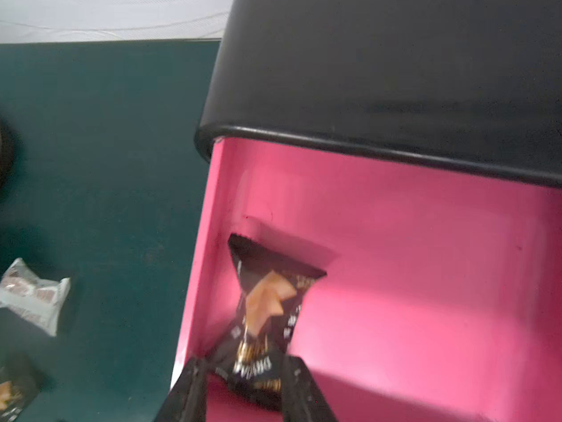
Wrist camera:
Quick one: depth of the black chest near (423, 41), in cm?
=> 15.4 cm.
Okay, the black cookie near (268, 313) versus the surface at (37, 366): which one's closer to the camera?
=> The black cookie near (268, 313).
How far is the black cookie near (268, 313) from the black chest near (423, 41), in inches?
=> 5.8 in.
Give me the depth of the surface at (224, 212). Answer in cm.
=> 16.8 cm.
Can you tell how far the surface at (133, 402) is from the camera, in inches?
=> 10.5 in.
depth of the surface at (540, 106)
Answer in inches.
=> 5.7 in.
